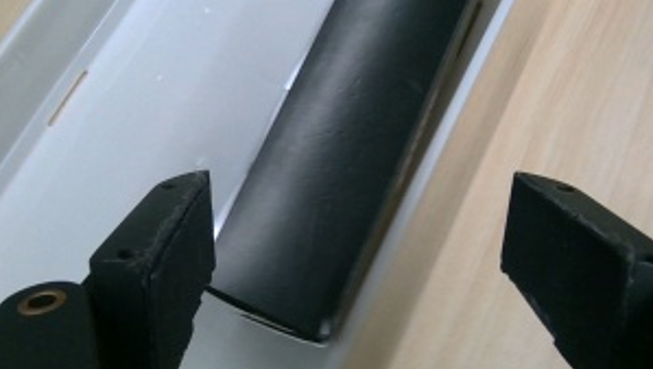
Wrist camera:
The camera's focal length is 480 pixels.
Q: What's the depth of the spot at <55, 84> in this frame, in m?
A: 0.252
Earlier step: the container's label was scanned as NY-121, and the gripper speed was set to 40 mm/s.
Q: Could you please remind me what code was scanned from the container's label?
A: The code scanned from the container's label was NY-121.
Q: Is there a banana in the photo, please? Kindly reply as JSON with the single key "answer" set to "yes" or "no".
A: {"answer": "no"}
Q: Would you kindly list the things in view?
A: Long black object, pale plastic container, light wood-grain surface, black gripper jaws
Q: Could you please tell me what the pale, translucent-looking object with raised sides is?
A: A plastic tray or bin
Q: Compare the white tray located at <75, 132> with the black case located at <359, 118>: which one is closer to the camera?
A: black case
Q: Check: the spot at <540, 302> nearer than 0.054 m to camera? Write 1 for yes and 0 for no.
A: 0
